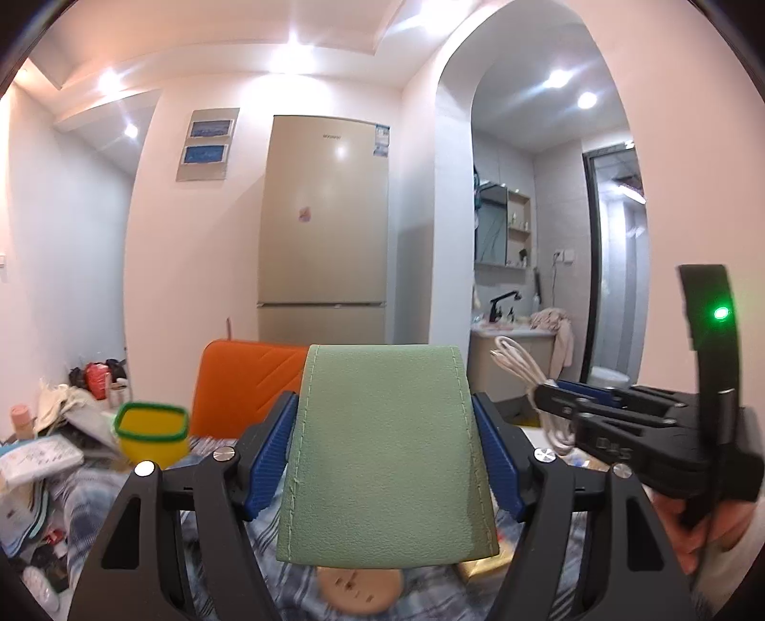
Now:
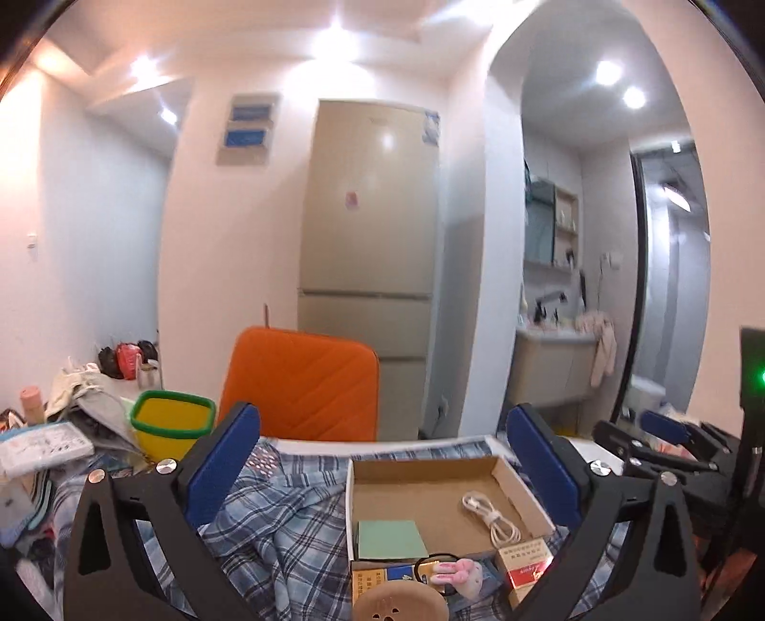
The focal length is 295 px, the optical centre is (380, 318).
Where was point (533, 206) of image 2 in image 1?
[487, 208]
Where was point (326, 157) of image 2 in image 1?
[281, 173]
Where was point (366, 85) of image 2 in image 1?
[322, 97]
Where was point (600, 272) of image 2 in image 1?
[554, 269]
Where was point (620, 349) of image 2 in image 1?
[578, 342]
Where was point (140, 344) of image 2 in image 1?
[108, 363]
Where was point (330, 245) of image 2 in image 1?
[286, 258]
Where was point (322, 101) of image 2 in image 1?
[276, 117]
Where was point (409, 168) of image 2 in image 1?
[360, 180]
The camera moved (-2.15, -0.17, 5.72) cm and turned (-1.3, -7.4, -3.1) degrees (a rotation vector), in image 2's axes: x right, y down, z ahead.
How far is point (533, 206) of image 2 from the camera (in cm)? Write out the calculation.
Same point in image 1: (487, 208)
Lens distortion: too large to triangulate
Depth ≈ 169.8 cm
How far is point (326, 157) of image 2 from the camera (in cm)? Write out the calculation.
Same point in image 1: (281, 173)
Lens distortion: too large to triangulate
Depth ≈ 98.3 cm
